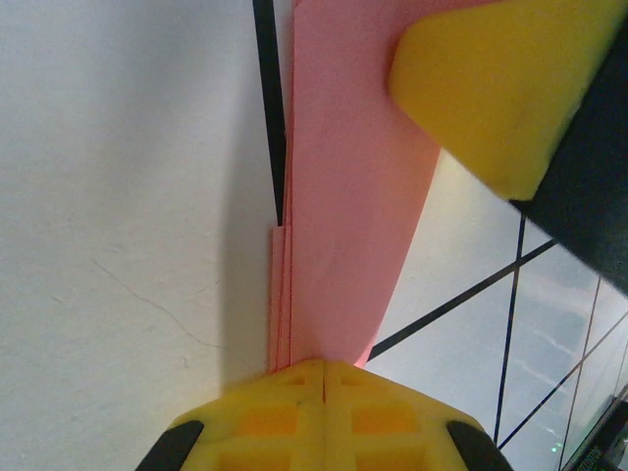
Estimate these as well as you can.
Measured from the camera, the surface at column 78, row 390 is 6.2 centimeters away.
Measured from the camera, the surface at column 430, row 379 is 12.9 centimeters away.
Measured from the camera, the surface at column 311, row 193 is 7.9 centimeters away.
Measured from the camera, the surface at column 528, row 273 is 15.5 centimeters away.
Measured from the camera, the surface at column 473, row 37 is 6.5 centimeters away.
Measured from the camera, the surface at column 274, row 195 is 7.5 centimeters away.
